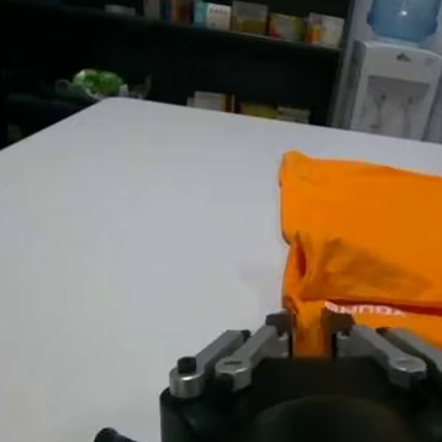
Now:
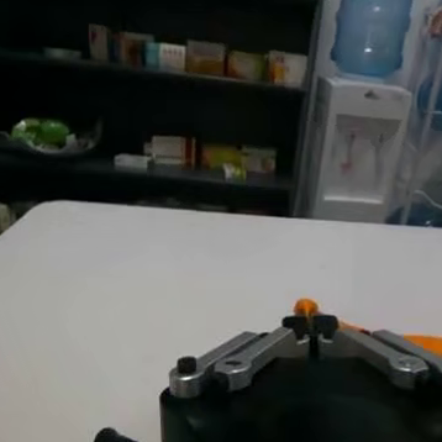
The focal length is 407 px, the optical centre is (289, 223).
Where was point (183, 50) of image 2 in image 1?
[228, 9]
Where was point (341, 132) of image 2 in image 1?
[371, 93]
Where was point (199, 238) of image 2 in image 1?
[231, 128]
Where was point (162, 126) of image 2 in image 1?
[205, 83]
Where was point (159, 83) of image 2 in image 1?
[205, 42]
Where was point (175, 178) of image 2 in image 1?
hidden
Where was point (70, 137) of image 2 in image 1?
[123, 87]
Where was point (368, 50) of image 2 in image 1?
[404, 12]
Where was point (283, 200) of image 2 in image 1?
hidden
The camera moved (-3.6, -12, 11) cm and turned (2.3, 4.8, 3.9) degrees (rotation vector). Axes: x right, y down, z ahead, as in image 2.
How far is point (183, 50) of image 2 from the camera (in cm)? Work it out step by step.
Same point in image 1: (228, 9)
Lens distortion: small
Without the rotation = (228, 9) rotated by (-2.3, -4.8, -3.9) degrees = (180, 32)
Parallax in y = 32 - 50 = -18 px
Pixels from centre = 32 - 223 = -191 px
Depth = (focal length * move down - pixels from centre * move ahead) / parallax = (407 * (-12) - (-191) * 11) / (-18) = (-4884 - (-2101)) / (-18) = -2783 / (-18) = 154.6 cm
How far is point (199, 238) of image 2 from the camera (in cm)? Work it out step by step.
Same point in image 1: (231, 128)
Lens distortion: small
Without the rotation = (231, 128) rotated by (-2.3, -4.8, -3.9) degrees = (190, 149)
Parallax in y = 149 - 238 = -89 px
Pixels from centre = 149 - 223 = -74 px
Depth = (focal length * move down - pixels from centre * move ahead) / parallax = (407 * (-12) - (-74) * 11) / (-89) = (-4884 - (-814)) / (-89) = -4070 / (-89) = 45.7 cm
